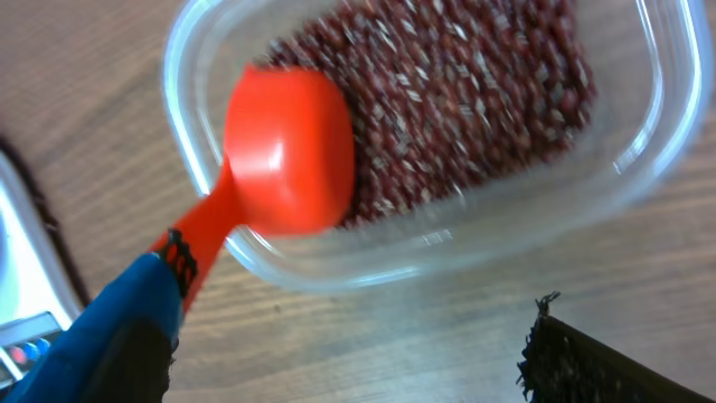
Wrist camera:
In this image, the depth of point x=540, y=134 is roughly 6 inches.
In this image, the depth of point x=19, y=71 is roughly 9 inches.
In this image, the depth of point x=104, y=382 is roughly 3 inches.
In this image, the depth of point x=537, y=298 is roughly 7 inches.
